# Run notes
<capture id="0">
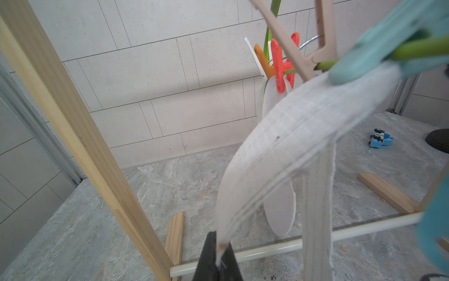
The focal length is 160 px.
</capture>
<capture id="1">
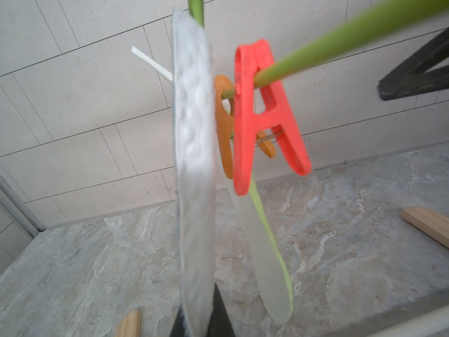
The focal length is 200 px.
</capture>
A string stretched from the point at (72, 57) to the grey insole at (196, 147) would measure 427mm.
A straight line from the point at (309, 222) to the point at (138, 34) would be 413mm long.
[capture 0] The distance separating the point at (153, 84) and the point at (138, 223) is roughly 393mm.
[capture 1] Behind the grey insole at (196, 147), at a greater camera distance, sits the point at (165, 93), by 317mm.
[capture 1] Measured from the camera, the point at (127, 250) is 348mm away.
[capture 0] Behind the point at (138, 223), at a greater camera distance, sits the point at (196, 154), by 349mm.
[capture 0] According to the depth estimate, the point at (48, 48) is 114mm from the camera.
